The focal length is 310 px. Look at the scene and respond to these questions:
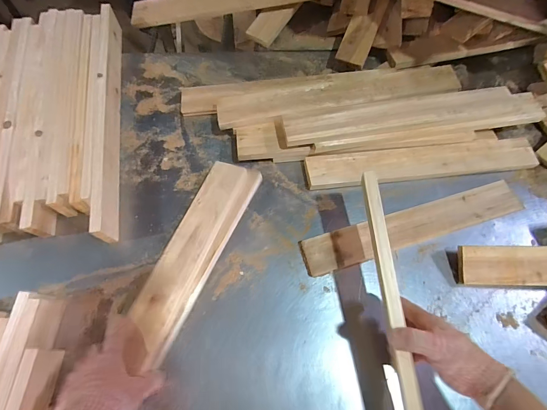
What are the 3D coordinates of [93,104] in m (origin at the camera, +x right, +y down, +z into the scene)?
(-0.365, -0.205, 0.633)

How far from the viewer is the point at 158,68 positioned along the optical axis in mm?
770

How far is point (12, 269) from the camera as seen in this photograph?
579 millimetres

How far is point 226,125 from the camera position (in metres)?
0.652

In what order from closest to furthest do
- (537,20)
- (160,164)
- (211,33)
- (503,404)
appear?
1. (503,404)
2. (160,164)
3. (537,20)
4. (211,33)

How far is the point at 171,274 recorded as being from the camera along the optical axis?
20.77 inches

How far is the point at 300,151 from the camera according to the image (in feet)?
2.145

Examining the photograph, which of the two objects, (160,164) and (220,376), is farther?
(160,164)

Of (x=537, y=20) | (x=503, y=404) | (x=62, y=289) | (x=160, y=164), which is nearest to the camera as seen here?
(x=503, y=404)

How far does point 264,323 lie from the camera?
543 mm

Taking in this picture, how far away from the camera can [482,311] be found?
0.563 metres

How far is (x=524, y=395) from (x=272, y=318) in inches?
13.61

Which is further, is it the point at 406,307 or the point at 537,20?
the point at 537,20

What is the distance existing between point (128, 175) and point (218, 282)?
301mm

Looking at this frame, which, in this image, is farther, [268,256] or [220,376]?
[268,256]

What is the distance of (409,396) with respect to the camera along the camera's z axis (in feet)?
1.353

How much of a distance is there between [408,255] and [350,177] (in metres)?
0.188

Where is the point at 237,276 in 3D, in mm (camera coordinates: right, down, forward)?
(-67, 131, 569)

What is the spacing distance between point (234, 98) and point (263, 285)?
0.394 meters

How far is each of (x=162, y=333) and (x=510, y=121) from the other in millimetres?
828

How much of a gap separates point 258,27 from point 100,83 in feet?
1.362

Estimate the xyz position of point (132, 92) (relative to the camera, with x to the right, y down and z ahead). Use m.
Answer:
(-0.335, -0.269, 0.740)

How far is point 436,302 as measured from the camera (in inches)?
22.42
